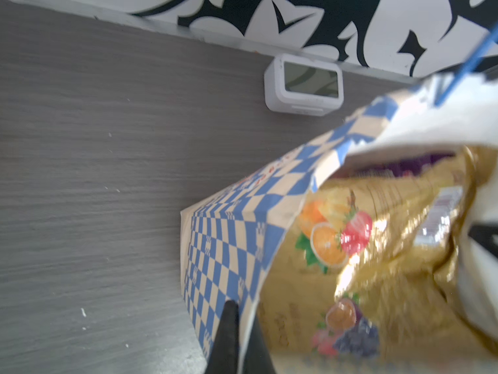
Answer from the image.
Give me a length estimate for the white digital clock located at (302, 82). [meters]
0.143 metres.
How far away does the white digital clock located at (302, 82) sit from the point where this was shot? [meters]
0.368 metres.
